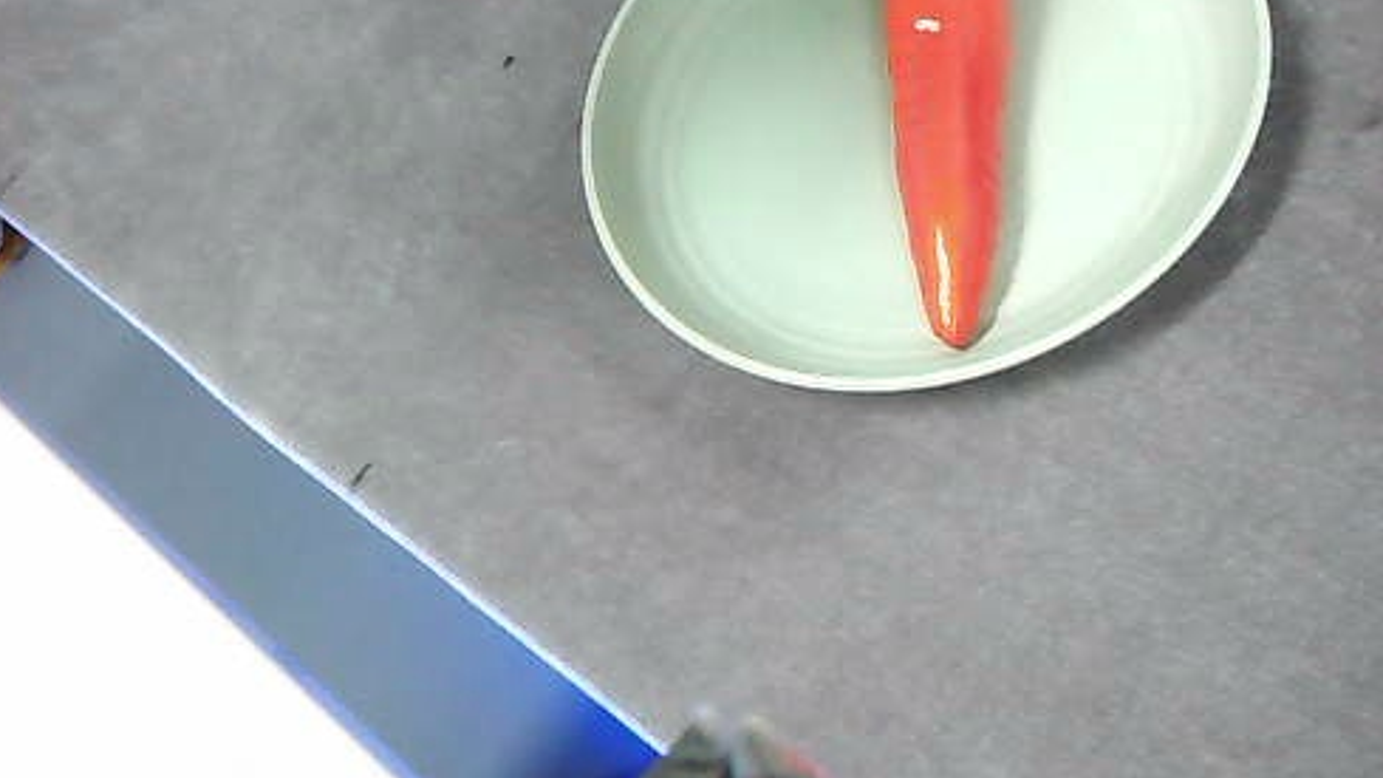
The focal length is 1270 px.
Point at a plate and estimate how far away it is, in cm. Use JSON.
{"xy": [736, 120], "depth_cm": 41.0}
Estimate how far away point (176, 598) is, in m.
0.425
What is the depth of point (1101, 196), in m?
0.362
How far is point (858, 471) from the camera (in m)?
0.358
